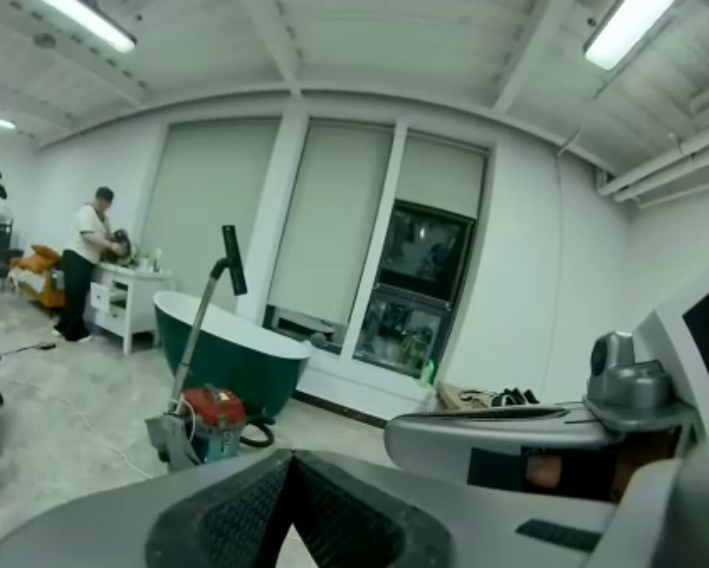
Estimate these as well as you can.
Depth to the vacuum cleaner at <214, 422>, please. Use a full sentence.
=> The camera sees the vacuum cleaner at <214, 422> at a depth of 31.4 inches.
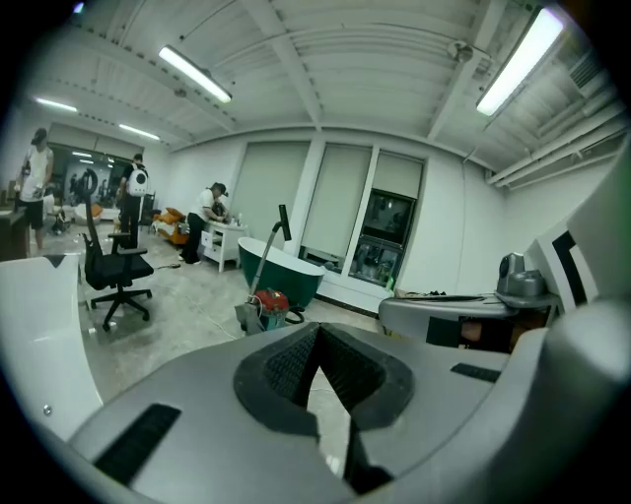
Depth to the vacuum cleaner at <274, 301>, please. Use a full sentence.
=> The camera sees the vacuum cleaner at <274, 301> at a depth of 43.3 inches.
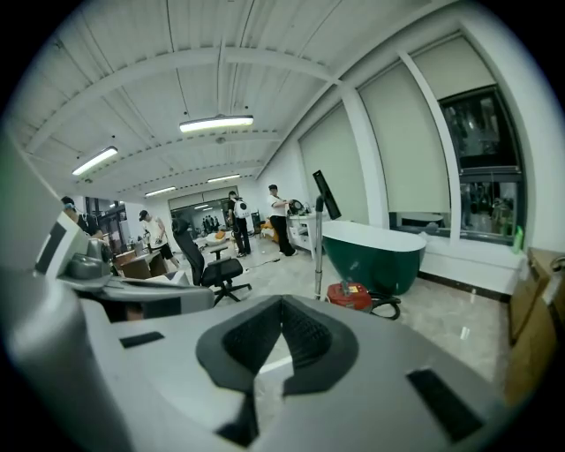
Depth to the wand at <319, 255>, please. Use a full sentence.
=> The camera sees the wand at <319, 255> at a depth of 26.8 inches.
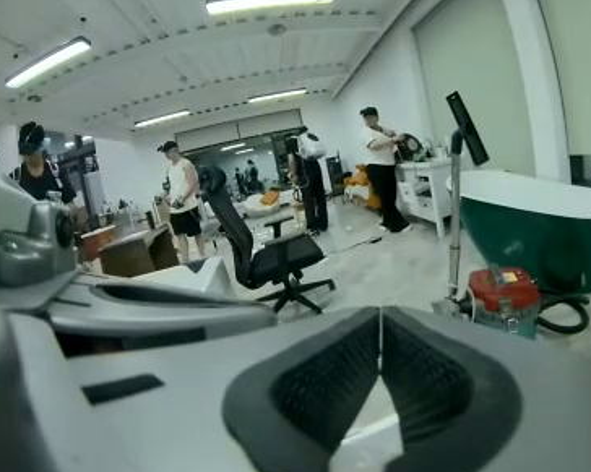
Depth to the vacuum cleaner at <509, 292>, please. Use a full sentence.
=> The camera sees the vacuum cleaner at <509, 292> at a depth of 26.2 inches.
